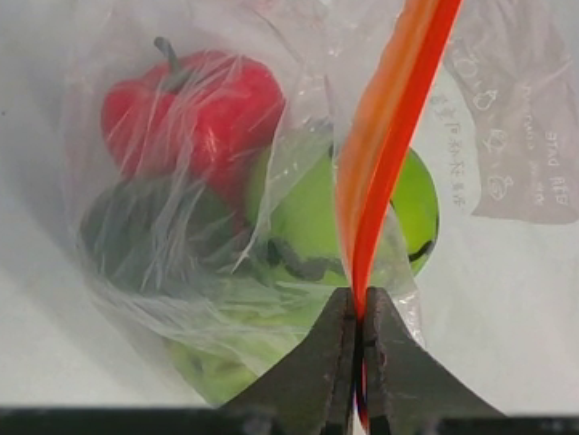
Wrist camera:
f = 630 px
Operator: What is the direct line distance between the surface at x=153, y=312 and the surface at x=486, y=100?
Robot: 260 millimetres.
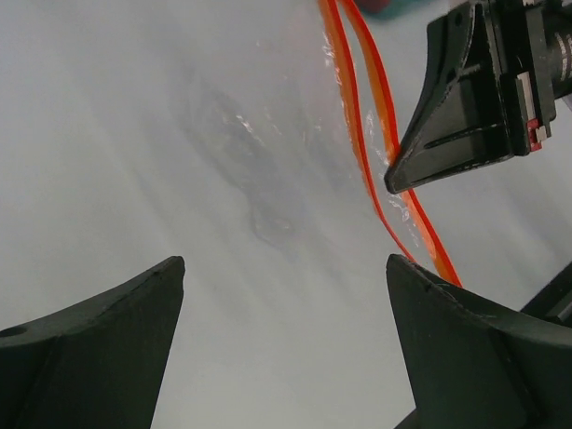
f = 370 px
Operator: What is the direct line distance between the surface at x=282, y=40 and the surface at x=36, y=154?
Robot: 356 millimetres.
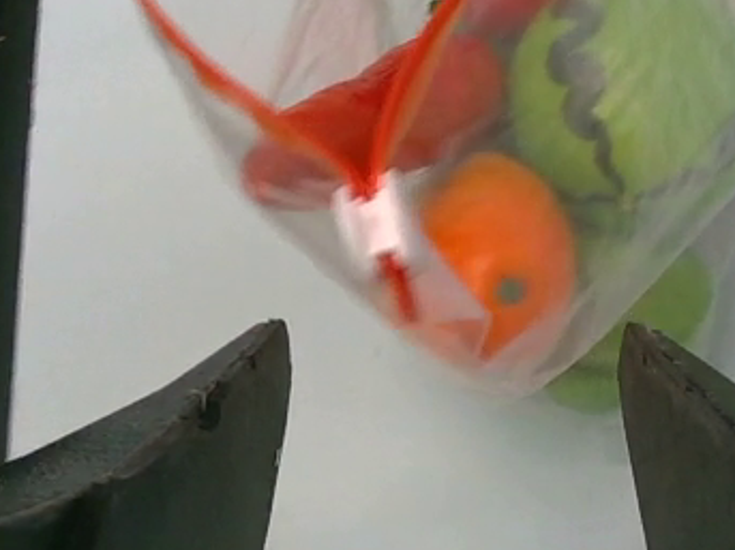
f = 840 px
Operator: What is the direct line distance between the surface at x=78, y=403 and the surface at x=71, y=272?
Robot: 62 millimetres.
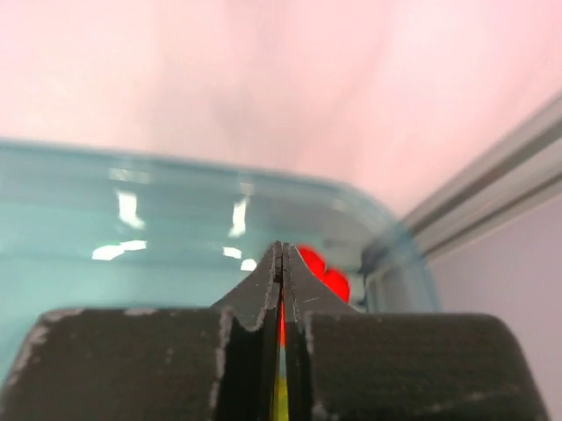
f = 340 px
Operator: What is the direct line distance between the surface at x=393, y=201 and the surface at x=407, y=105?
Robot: 93 millimetres.
